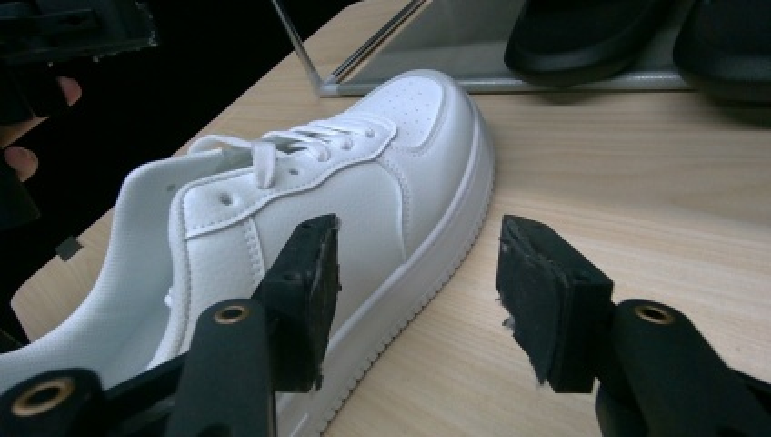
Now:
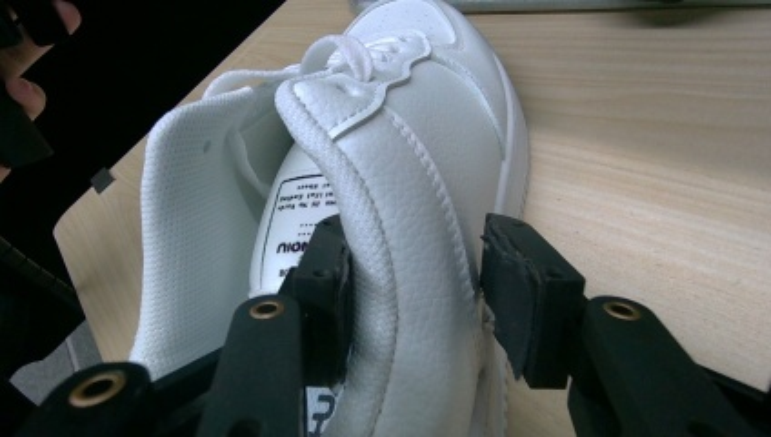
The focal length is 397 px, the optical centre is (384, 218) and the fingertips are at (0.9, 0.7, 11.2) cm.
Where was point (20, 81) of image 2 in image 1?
[19, 149]
